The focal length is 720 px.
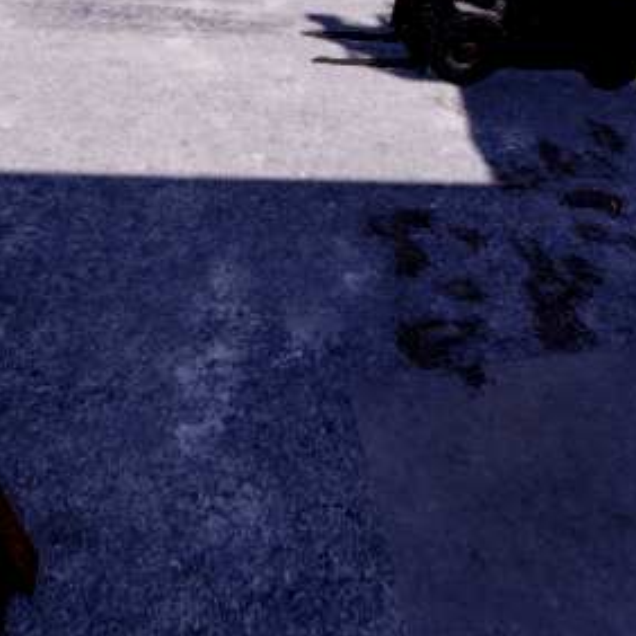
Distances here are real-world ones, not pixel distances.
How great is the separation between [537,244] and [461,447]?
2.13 meters

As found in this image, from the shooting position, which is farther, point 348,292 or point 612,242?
point 612,242

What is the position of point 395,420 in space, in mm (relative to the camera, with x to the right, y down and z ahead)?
(406, 528, 4245)

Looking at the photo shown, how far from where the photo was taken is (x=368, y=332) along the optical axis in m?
4.71

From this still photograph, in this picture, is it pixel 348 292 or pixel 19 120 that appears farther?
pixel 19 120

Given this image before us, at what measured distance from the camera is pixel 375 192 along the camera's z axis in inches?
226

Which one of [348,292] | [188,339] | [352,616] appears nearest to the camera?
[352,616]

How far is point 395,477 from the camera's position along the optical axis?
13.2ft

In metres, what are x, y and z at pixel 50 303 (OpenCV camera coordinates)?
(-1.67, -0.11, 4.40)

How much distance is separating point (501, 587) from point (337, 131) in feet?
12.9

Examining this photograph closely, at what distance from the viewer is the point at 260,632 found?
3.40 m

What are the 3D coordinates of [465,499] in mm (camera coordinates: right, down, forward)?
(715, 867, 3954)

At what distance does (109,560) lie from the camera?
3.46 meters

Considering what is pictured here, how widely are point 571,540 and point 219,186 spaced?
10.8ft

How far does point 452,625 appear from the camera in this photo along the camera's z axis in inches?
140

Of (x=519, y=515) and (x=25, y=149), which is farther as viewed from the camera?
(x=25, y=149)

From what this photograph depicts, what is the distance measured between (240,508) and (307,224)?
2.29m

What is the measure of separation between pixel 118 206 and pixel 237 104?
1.83 m

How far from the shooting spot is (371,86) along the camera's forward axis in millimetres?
6980

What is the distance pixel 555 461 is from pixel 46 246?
3.34 metres

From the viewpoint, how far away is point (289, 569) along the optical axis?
11.8 ft

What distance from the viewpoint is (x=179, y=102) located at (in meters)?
6.22

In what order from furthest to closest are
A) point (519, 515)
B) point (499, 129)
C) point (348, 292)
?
1. point (499, 129)
2. point (348, 292)
3. point (519, 515)
